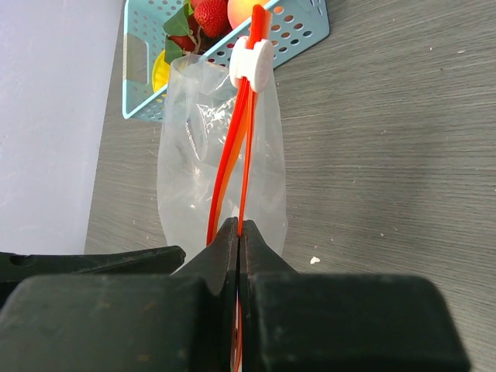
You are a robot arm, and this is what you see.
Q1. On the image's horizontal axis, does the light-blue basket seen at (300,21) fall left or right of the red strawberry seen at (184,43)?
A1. right

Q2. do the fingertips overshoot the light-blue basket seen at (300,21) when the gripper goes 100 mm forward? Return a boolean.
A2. false

